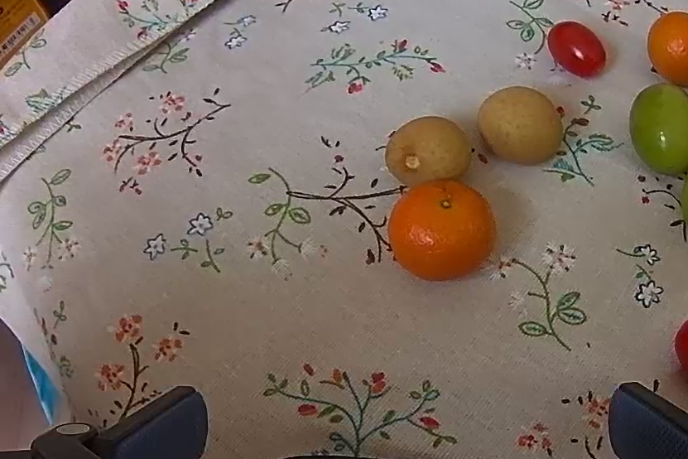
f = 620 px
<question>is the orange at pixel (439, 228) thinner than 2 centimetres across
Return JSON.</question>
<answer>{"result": false}</answer>
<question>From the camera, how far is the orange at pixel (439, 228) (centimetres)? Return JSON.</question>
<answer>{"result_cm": 19.1}</answer>
